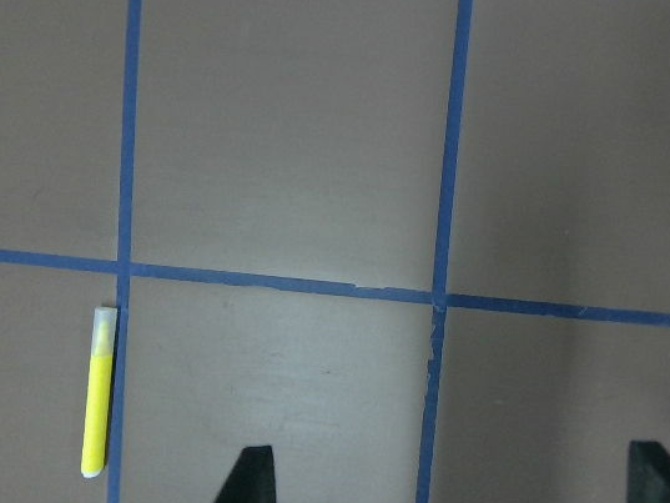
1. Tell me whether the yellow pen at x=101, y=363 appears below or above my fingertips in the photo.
Above.
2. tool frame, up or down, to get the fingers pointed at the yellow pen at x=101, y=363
Down.
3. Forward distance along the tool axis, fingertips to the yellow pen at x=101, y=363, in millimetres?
270 millimetres.
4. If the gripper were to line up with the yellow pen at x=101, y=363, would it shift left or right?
Left.
